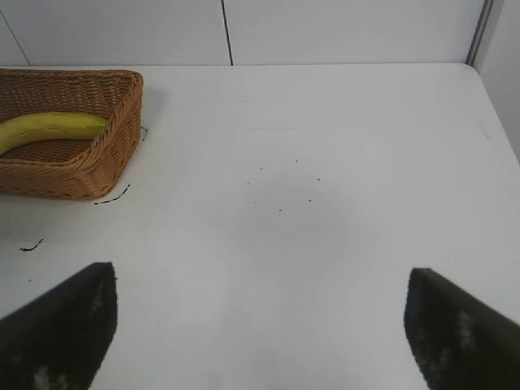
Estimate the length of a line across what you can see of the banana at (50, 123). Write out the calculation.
Real span ≈ 3.7 cm
Edge pixels: (48, 112), (53, 139)
Span in pixels = √((53 - 48)² + (139 - 112)²) = 27 px
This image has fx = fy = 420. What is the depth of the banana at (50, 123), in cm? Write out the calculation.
Depth = focal length · real span / span in pixels = 420 · 3.7 / 27 = 57.6 cm
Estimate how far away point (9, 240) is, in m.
0.457
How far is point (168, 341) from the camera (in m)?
0.365
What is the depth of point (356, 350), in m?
0.351
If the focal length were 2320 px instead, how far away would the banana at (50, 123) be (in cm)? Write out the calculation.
Depth = focal length · real span / span in pixels = 2320 · 3.7 / 27 = 317.9 cm
